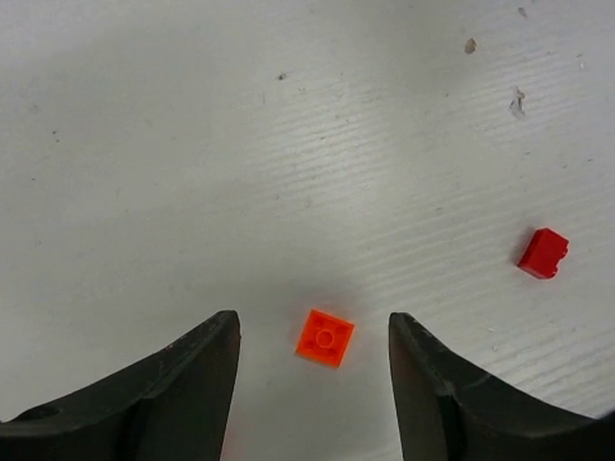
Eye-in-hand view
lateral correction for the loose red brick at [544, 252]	right
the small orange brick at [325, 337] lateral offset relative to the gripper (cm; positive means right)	+0.1
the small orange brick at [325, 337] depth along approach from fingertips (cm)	0.9
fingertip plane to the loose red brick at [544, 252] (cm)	3.2
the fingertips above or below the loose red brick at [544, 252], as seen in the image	below
